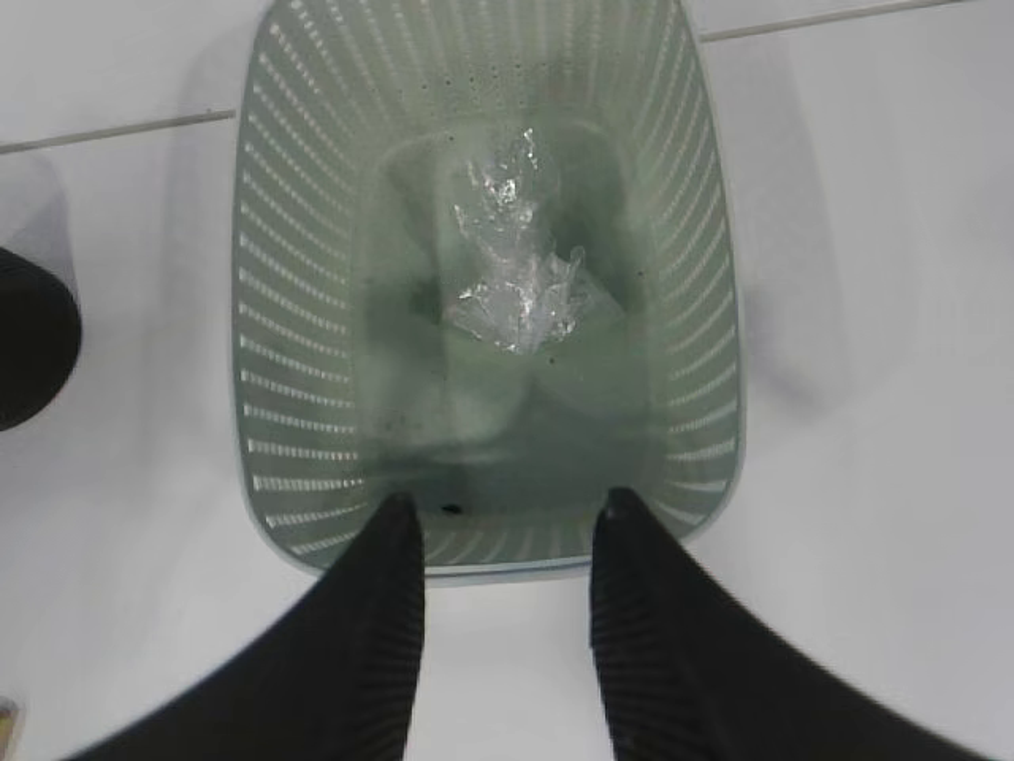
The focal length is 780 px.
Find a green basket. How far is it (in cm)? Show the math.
Location: (278, 398)
Edge pixels: (232, 289), (739, 289)
Apparent span = 739 - 232 = 507 px
Real span ≈ 15.7 cm
Depth = focal length · real span / apparent span = 780 · 15.7 / 507 = 24.2 cm
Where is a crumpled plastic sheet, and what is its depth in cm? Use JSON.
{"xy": [515, 286], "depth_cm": 29.0}
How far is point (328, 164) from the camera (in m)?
0.322
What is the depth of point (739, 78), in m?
0.344
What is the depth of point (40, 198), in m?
0.365
